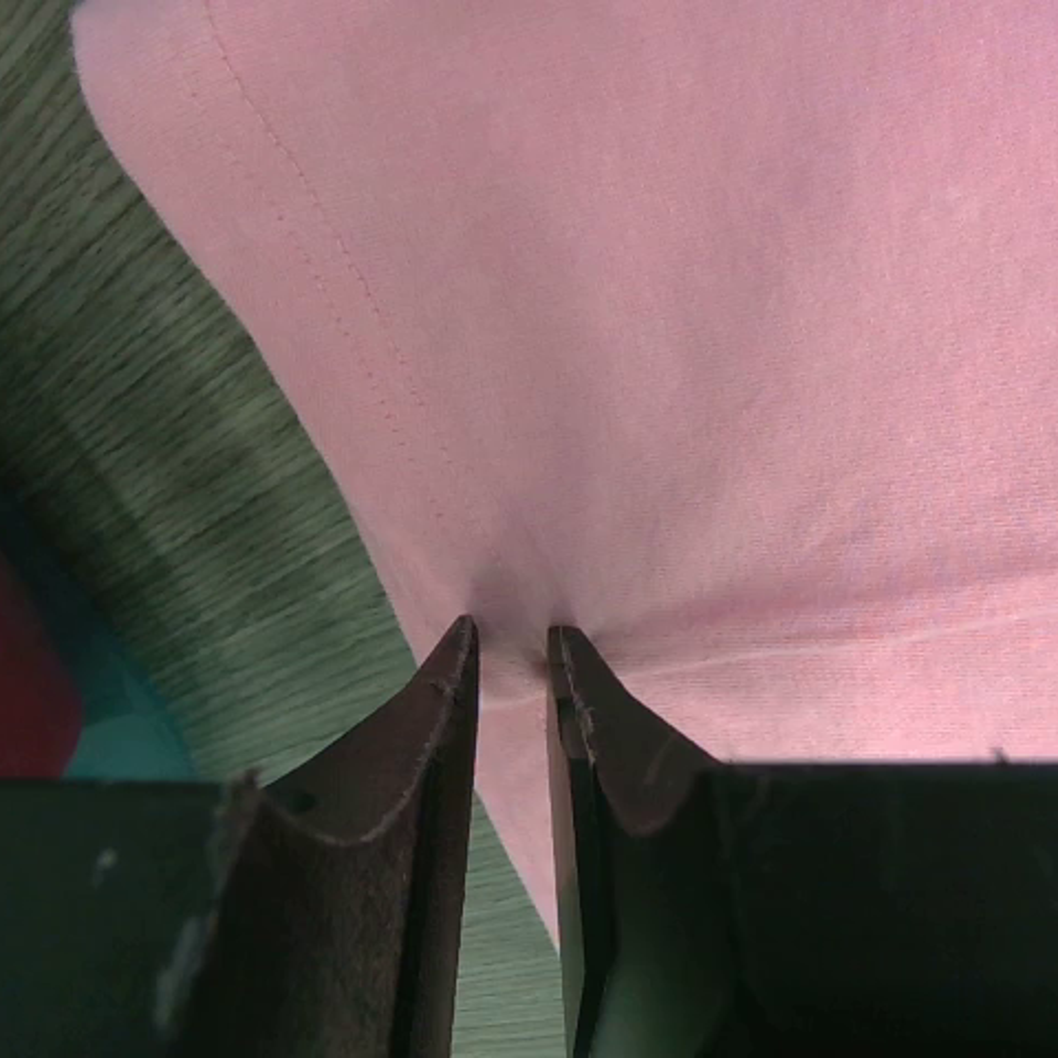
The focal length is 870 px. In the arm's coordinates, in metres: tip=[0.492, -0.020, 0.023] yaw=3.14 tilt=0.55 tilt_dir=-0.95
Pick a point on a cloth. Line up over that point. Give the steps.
Cloth: pixel (783, 347)
Where the gripper would land: (534, 616)
Gap right in the image ≈ 0.038 m
Gap up in the image ≈ 0.053 m
Image right, in the arm's axes = (cos(yaw), sin(yaw)) = (cos(3.14), sin(3.14)) = (-1.000, 0.002)
Image up, in the arm's axes = (-sin(yaw), cos(yaw)) = (-0.002, -1.000)
Move = gap right × image right + gap up × image up = 0.038 × (-1.000, 0.002) + 0.053 × (-0.002, -1.000) = (-0.038, -0.053) m
Target = tip + move = (0.492, -0.020) + (-0.038, -0.053) = (0.454, -0.073) m
Length of the move = √((-0.038)² + (-0.053)²) = 0.065 m
Already lined up (within 0.02 m)? 0.065 ≥ 0.02, so no
